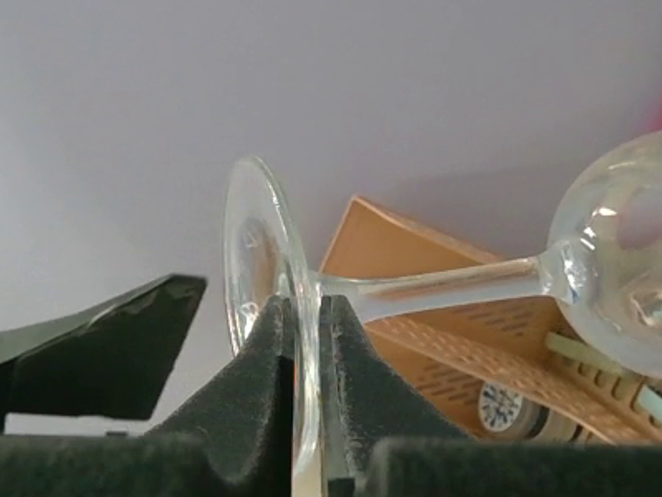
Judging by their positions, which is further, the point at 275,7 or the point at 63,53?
the point at 275,7

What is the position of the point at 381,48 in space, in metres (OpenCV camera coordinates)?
(0.043, -0.172, 0.617)

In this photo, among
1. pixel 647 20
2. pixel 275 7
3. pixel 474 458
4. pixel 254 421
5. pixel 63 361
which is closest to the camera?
pixel 474 458

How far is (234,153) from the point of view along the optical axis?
23.38 inches

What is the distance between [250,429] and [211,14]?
0.532m

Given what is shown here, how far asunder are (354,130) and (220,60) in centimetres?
13.0

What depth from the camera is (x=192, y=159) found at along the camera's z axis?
58.3cm

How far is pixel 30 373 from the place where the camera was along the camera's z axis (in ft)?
0.767

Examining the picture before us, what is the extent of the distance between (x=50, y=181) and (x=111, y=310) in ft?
1.192

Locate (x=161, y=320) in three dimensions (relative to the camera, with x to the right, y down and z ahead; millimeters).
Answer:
(-54, 23, 229)

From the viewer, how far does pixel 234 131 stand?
58.9 centimetres

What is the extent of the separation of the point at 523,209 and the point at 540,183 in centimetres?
3.0

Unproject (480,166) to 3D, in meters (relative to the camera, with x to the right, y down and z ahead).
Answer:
(0.139, -0.077, 0.674)

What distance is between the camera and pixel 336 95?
61.2 centimetres

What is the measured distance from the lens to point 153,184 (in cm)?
57.6

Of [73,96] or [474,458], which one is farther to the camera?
[73,96]

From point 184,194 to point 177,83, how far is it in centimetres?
8.9

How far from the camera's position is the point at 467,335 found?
2.129ft

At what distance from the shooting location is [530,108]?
679mm

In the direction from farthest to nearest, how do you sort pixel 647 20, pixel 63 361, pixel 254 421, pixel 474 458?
pixel 647 20
pixel 63 361
pixel 254 421
pixel 474 458

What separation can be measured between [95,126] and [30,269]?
0.402 feet

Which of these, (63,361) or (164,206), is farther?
(164,206)

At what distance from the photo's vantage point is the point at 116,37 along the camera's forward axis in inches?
21.33
